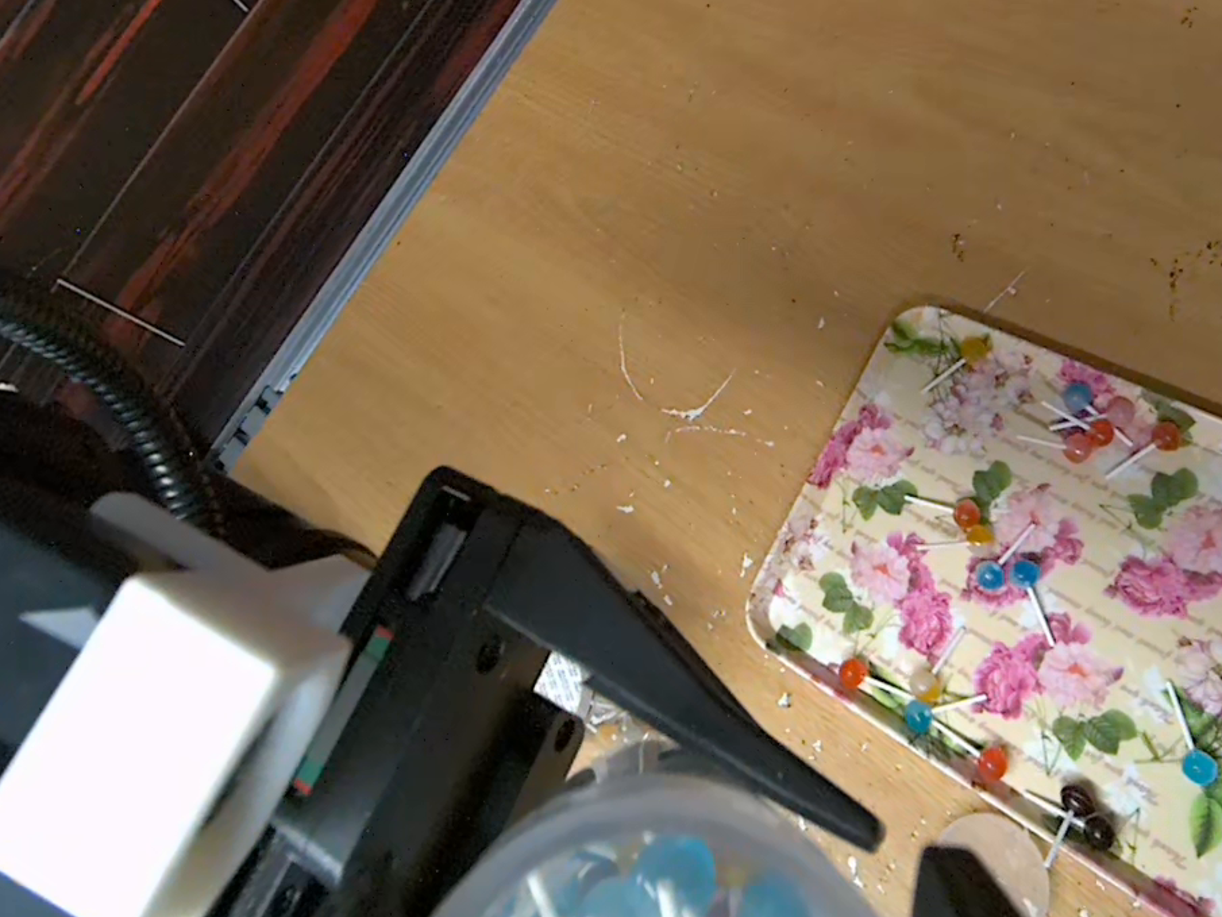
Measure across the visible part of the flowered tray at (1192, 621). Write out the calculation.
Physical size ≈ 21.5 cm
Opposite edges: (1026, 826), (1201, 410)
Apparent size = √((1201 − 1026)² + (826 − 410)²) = 451 px
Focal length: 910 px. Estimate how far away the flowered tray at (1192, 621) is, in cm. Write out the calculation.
Depth = focal length × physical size / apparent size = 910 × 21.5 / 451 = 43.4 cm
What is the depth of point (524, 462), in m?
0.63
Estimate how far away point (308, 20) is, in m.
0.70
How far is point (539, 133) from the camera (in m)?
0.72
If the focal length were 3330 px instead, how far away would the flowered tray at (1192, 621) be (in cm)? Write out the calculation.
Depth = focal length × physical size / apparent size = 3330 × 21.5 / 451 = 158.7 cm
